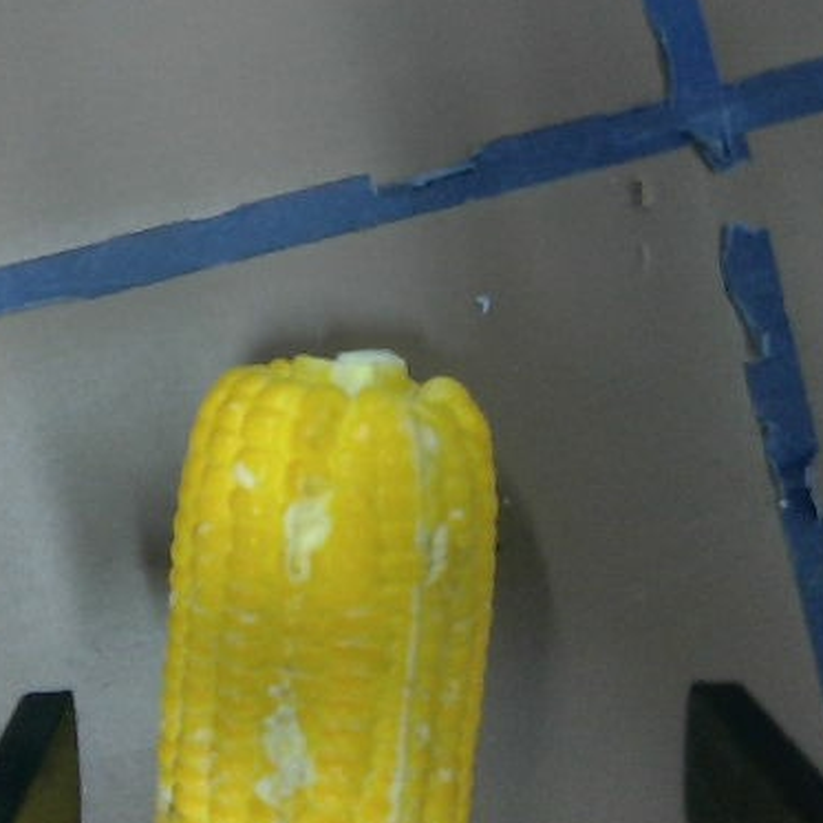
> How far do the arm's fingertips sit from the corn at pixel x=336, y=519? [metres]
0.037
